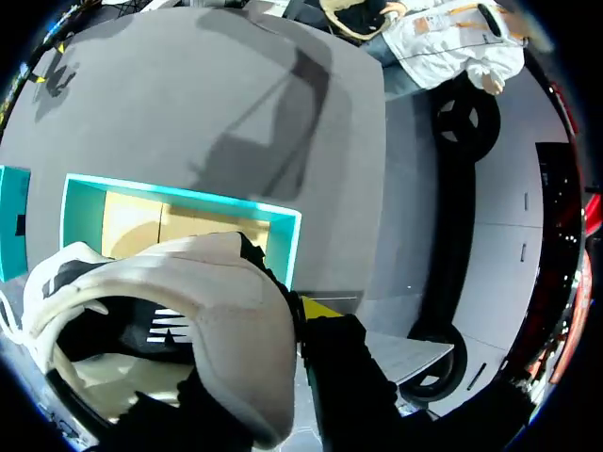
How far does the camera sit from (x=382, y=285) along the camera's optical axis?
1.543 metres

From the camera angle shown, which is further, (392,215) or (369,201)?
(392,215)

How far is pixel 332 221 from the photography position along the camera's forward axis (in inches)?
17.35

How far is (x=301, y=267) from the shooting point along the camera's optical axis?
0.419 metres

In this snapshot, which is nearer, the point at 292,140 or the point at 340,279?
the point at 292,140

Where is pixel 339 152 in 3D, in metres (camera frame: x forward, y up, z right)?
(0.441, 0.173, 0.105)

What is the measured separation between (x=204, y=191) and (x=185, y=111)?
0.183 metres

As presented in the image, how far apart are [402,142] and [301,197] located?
1673 mm

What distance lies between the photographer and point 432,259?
178.7 cm

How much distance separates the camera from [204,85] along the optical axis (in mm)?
324

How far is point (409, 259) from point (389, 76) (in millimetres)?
1550

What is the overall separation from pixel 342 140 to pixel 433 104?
2.546 meters

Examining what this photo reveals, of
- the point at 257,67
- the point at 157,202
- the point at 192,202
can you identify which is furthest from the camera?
the point at 257,67

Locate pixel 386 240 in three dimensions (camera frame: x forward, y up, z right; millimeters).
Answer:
(1518, -125, 755)

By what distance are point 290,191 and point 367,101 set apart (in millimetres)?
371

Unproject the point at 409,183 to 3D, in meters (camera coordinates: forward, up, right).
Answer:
(1.589, 0.388, 1.049)

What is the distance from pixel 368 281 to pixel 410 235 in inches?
56.26

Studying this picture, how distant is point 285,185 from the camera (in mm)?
400

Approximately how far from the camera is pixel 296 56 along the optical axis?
0.388 metres

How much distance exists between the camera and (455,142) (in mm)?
1553

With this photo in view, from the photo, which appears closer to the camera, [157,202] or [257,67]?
[157,202]

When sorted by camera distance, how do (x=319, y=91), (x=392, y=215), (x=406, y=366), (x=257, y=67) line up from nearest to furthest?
(x=406, y=366) → (x=257, y=67) → (x=319, y=91) → (x=392, y=215)

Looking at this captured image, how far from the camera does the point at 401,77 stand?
61.9cm
